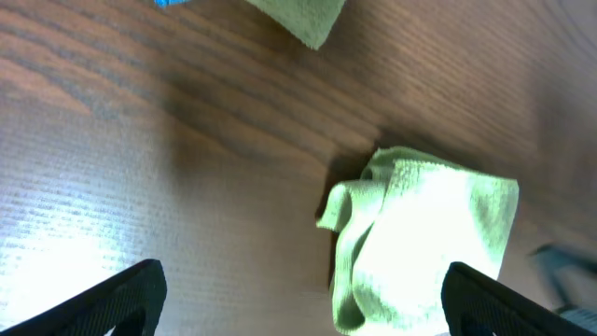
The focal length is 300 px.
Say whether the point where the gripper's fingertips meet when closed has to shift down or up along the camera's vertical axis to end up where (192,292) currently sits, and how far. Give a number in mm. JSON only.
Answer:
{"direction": "down", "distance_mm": 43}

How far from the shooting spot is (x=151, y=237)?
0.174 m

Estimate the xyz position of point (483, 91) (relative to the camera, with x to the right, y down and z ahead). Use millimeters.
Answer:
(160, -67, 263)

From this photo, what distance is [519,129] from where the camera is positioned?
0.940 feet

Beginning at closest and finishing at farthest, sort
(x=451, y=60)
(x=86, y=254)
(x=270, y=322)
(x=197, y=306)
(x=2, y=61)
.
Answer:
(x=2, y=61), (x=86, y=254), (x=197, y=306), (x=270, y=322), (x=451, y=60)

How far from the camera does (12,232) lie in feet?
0.490

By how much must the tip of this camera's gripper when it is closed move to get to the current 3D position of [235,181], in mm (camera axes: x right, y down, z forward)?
(-40, -26, 94)

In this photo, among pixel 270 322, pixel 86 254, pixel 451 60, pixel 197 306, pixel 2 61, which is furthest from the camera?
pixel 451 60

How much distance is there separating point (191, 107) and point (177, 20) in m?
0.048

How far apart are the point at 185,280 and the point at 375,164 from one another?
14.4 centimetres

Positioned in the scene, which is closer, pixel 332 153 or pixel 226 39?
pixel 226 39

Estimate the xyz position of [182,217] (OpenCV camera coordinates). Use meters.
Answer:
(-0.070, 0.028, 0.179)

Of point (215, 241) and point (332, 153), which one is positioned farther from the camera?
point (332, 153)

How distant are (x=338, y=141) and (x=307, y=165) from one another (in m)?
0.029

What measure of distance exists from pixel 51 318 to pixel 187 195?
0.121m

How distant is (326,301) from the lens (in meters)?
0.227

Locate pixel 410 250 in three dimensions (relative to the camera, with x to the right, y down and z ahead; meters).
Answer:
(0.077, 0.057, 0.211)

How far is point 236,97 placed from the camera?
0.183 m

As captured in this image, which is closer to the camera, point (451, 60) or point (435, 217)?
point (435, 217)

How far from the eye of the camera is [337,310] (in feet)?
0.672

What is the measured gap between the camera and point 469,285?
0.078m

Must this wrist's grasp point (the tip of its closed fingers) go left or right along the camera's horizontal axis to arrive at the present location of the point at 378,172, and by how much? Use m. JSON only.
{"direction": "right", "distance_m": 0.053}

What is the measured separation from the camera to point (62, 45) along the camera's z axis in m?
0.148

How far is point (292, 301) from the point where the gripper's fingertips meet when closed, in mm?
135

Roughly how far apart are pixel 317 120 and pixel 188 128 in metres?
0.082

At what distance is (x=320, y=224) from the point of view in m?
0.208

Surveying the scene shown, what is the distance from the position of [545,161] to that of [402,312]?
23.1cm
